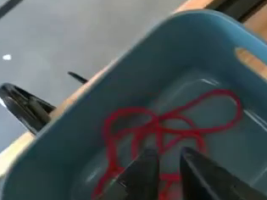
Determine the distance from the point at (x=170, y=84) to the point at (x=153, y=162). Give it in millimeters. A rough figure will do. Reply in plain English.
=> Close to 106mm.
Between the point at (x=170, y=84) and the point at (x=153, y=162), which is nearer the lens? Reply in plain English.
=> Closer: the point at (x=153, y=162)
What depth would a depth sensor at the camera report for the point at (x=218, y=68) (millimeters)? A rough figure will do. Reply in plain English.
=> The camera is 170mm from the point at (x=218, y=68).
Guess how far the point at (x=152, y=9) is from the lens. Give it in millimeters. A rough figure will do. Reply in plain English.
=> 1266mm from the camera.
